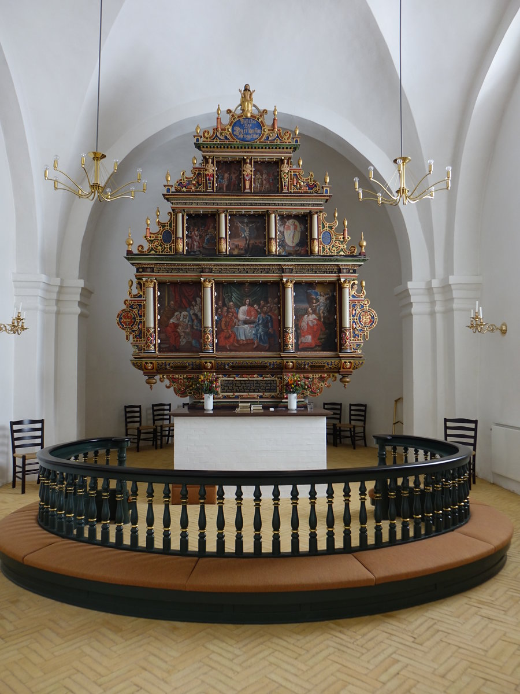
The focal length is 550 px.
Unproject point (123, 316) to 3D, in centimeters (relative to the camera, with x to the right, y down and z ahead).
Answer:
(-236, -52, 951)

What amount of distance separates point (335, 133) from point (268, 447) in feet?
20.6

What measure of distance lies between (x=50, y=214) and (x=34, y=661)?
8366 mm

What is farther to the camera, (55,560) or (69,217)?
(69,217)

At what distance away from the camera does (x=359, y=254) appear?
31.7ft

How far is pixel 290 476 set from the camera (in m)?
4.26

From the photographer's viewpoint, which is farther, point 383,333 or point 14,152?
point 383,333

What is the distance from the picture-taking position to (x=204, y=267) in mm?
9547

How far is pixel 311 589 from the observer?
386cm

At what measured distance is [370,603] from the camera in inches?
159

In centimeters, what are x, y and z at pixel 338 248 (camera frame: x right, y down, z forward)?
(139, -174, 973)

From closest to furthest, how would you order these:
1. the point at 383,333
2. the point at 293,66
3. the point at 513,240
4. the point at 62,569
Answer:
the point at 62,569 < the point at 513,240 < the point at 293,66 < the point at 383,333

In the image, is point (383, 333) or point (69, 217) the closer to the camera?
point (69, 217)

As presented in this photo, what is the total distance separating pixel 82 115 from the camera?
9.73 m

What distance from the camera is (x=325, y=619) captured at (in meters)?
3.93

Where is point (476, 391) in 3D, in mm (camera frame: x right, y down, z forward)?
(3945, 816, 10016)

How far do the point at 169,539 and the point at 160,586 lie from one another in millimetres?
508

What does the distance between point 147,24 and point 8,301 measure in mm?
5309

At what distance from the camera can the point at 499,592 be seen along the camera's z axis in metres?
4.43

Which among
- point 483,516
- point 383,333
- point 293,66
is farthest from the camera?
point 383,333

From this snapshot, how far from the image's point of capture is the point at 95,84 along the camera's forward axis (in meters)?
9.52

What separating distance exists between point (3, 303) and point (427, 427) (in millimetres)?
8018

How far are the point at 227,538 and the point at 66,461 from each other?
193cm
